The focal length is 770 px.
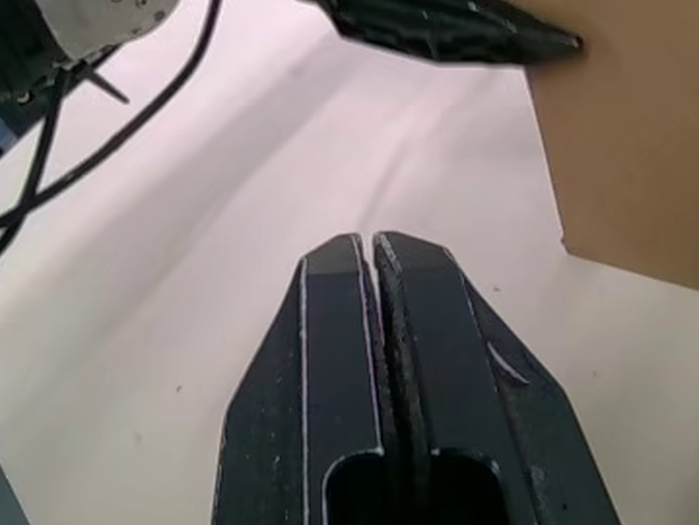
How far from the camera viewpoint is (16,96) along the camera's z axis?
26.7cm

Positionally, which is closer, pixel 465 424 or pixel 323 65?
pixel 465 424

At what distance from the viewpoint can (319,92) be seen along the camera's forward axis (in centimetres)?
41.9

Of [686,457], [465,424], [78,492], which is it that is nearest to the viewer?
[465,424]

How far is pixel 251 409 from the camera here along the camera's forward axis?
0.07 meters

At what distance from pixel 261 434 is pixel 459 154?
0.26 m

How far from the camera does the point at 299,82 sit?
1.439ft

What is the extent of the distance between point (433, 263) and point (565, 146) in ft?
0.49

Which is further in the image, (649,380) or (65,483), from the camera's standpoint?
(65,483)

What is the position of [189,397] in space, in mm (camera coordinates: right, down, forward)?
(-63, 53, 303)

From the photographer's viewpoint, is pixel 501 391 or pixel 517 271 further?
pixel 517 271

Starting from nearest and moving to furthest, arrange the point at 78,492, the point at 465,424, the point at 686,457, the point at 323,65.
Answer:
1. the point at 465,424
2. the point at 686,457
3. the point at 78,492
4. the point at 323,65

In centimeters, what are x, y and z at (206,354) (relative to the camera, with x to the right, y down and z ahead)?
(-5.9, 3.8, 31.6)

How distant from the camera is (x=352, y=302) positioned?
7.8cm

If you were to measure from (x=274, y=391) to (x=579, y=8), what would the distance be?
14.8cm

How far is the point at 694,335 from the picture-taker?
0.21 meters

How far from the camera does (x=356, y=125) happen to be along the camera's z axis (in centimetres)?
37.5

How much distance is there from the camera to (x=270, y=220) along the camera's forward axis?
1.176ft

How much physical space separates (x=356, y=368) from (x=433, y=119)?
11.10 inches

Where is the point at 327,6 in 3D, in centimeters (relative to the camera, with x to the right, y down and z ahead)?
(-0.7, -7.5, 22.1)

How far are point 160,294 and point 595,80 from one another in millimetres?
238

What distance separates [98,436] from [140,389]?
0.082 feet

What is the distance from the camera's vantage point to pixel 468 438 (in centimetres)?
6.4
